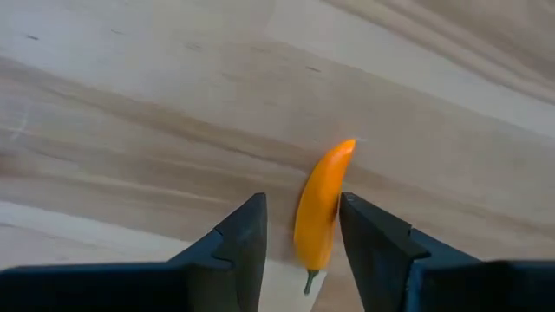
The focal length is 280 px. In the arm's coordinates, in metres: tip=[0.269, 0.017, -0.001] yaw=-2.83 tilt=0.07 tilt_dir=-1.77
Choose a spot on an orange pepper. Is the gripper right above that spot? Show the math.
Orange pepper: at (316, 211)
Going straight down, the gripper lands at: (310, 203)
Offset right in the picture: about 0.002 m
Offset up in the picture: about -0.004 m
Picture right, in the arm's axes = (cos(yaw), sin(yaw)) = (cos(-2.83), sin(-2.83)) = (-0.952, -0.307)
Picture up, in the arm's axes = (-sin(yaw), cos(yaw)) = (0.307, -0.952)
Move = offset right * picture right + offset up * picture up = 0.002 * (-0.952, -0.307) + (-0.004) * (0.307, -0.952) = (-0.003, 0.003) m
New position = tip + move = (0.269, 0.017) + (-0.003, 0.003) = (0.266, 0.020) m
Length of the move = sqrt((-0.003)^2 + 0.003^2) = 0.004 m
Lined up (within 0.02 m)? 0.004 < 0.02, so yes
